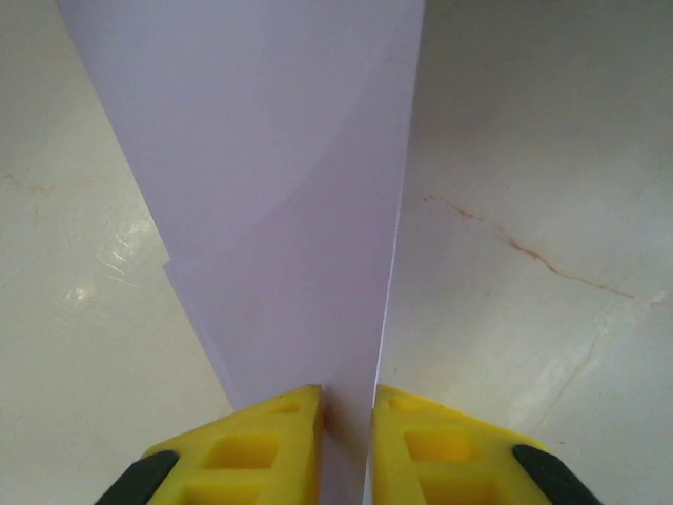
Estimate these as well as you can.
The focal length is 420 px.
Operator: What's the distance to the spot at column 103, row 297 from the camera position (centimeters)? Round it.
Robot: 12 cm.
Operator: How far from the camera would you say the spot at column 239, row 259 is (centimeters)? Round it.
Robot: 11 cm.
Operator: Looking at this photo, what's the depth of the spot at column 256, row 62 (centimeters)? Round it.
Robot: 11 cm.
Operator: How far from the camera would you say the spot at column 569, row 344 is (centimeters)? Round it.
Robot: 10 cm.
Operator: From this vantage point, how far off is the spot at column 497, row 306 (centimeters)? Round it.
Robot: 10 cm.
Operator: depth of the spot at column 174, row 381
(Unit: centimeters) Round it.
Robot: 11 cm.
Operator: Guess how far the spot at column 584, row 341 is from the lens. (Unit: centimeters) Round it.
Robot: 10 cm.
